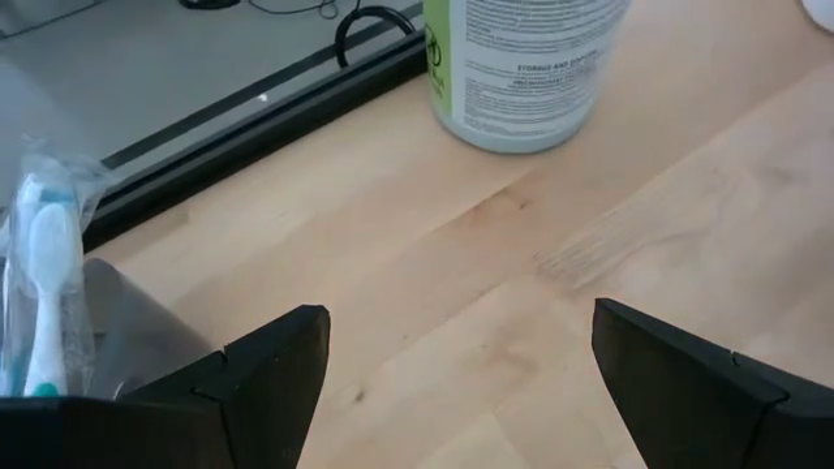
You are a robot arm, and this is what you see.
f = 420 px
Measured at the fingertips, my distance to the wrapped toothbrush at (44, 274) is 6.2 in.
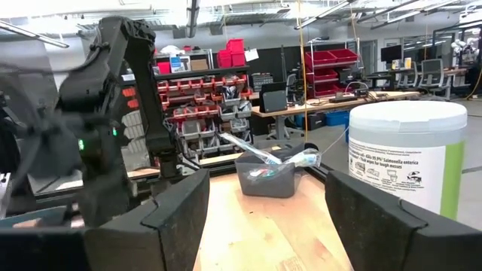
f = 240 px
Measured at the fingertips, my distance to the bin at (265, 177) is 17.2 in.
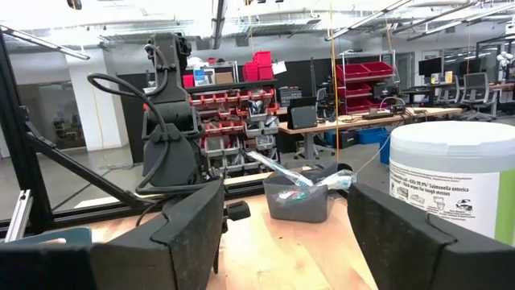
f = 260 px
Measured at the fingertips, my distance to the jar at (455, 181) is 7.7 in.
